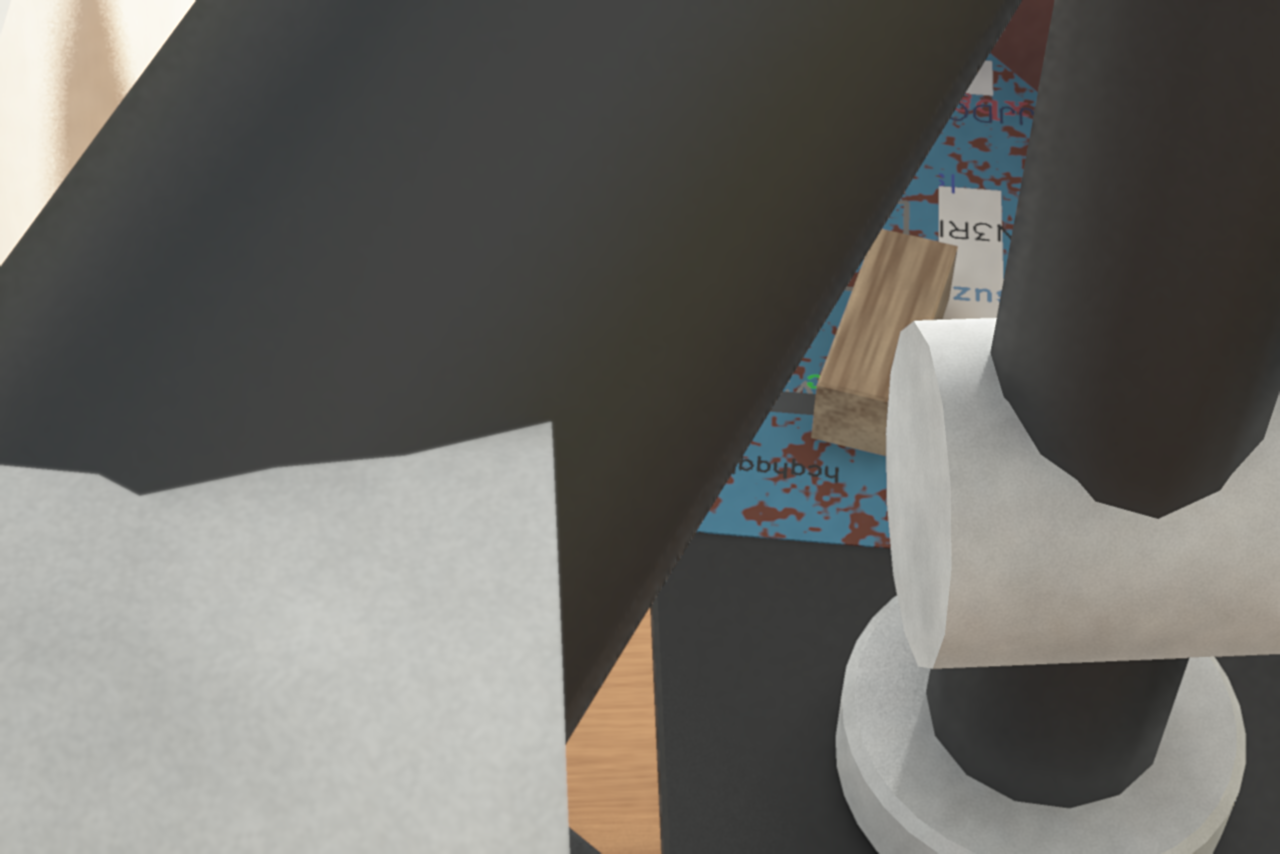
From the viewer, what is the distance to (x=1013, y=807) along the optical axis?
0.684m

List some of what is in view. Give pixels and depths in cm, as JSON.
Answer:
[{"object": "block", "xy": [871, 335], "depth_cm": 83.8}]

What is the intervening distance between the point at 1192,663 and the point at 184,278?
1.930ft

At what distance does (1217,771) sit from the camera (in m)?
0.694

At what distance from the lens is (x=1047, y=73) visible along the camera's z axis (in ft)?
1.697

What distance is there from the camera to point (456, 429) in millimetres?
196

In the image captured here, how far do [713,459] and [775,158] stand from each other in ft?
0.108

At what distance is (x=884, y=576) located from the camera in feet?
2.610

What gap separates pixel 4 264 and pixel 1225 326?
38.0 centimetres

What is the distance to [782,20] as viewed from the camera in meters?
0.211

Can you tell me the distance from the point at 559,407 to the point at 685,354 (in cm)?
1.6

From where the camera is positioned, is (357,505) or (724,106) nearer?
(357,505)

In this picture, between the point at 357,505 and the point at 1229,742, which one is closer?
the point at 357,505

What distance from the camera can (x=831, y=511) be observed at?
32.16 inches

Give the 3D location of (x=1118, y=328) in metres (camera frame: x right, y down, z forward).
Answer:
(0.124, -0.026, 0.531)

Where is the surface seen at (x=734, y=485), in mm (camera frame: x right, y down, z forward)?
(38, 24, 826)

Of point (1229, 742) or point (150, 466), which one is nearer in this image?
point (150, 466)

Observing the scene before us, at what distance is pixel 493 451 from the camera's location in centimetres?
19.4
